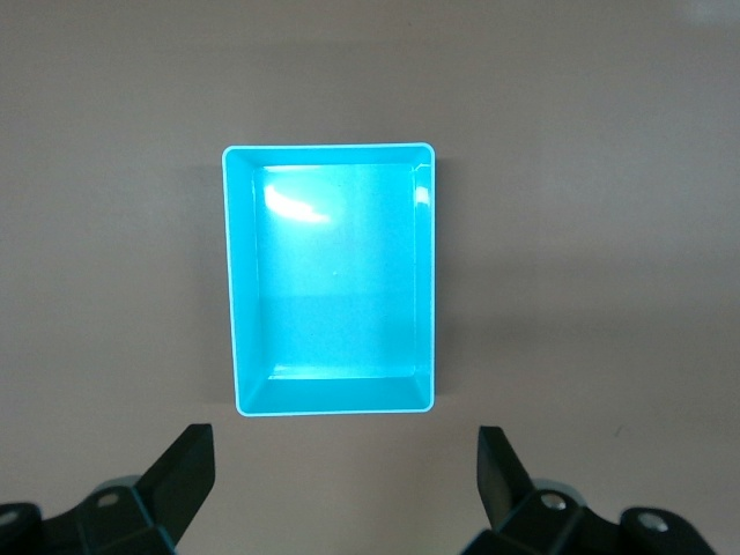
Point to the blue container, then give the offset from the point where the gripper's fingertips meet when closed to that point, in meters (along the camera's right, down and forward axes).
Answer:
[237,289], offset (-0.154, -0.054, 0.375)

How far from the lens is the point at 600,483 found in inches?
26.81

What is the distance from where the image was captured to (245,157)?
0.542 metres

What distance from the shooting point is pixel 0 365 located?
625 mm

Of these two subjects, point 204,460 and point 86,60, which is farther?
point 86,60

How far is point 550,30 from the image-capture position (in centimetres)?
59.1

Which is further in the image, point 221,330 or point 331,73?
point 221,330

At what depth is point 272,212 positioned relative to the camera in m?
0.611

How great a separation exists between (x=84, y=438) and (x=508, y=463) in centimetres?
71.3

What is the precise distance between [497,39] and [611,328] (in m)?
0.434

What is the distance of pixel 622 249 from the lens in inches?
24.96

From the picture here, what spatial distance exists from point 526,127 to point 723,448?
572 millimetres

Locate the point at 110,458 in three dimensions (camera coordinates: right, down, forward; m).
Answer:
(-0.385, 0.257, 0.649)

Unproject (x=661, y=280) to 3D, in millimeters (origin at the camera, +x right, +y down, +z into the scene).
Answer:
(416, -3, 642)

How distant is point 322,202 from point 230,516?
48.4 centimetres

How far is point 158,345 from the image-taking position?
629 mm

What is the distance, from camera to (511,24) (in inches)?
23.18

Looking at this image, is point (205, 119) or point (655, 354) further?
point (655, 354)
